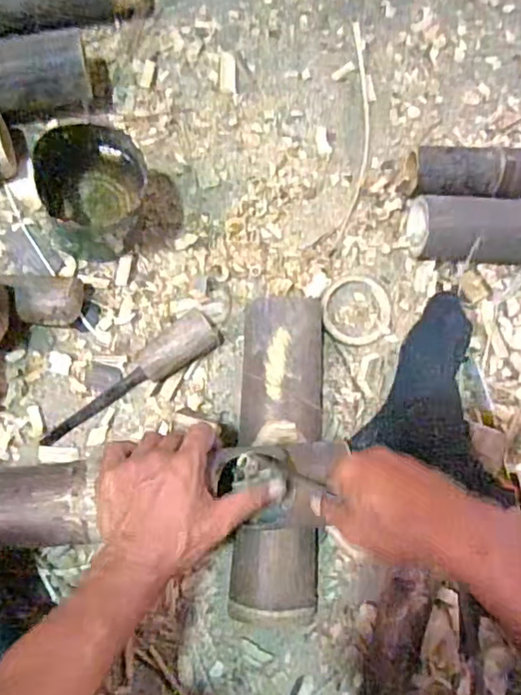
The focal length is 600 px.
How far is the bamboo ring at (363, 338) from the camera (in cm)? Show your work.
Opposite edges: (322, 311), (392, 311)
Real size ≈ 7.4 cm
Size in pixels = 392 − 322 = 70 px
Distance = focal length × real size / size in pixels = 600 × 7.4 / 70 = 63.4 cm
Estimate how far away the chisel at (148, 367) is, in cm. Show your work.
Opposite edges: (39, 441), (216, 322)
Real size ≈ 21.7 cm
Size in pixels = √((216 − 39)² + (441 − 322)²) = 213 px
Distance = focal length × real size / size in pixels = 600 × 21.7 / 213 = 61.1 cm
